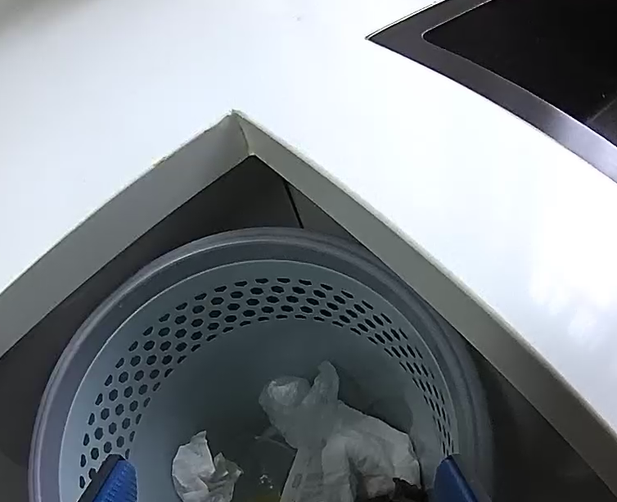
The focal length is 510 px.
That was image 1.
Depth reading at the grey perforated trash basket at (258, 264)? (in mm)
309
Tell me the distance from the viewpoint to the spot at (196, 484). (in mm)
354
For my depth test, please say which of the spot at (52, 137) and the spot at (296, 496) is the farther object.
spot at (296, 496)
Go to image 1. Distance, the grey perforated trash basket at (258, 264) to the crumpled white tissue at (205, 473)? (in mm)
178
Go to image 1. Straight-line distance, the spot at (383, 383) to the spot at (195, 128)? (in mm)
224
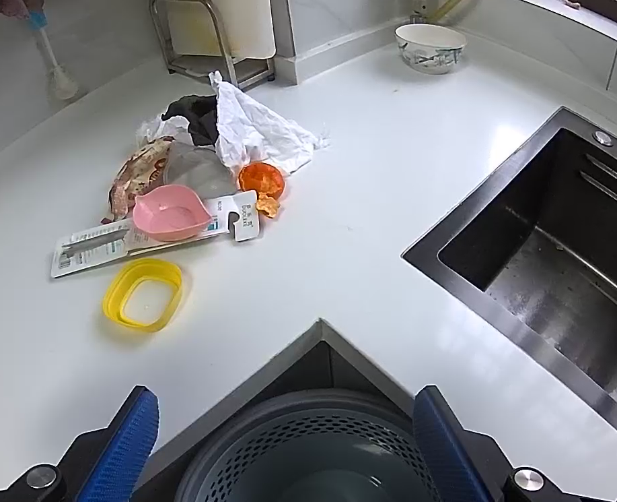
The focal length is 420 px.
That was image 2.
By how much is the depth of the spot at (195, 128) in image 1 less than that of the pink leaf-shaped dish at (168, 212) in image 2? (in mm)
114
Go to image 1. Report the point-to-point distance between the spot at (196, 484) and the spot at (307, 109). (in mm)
285
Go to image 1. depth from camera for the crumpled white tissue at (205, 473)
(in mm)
360
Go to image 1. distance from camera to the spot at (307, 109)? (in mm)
261
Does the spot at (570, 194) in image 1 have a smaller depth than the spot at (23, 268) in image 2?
yes
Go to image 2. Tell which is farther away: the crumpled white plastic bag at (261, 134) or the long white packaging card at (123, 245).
crumpled white plastic bag
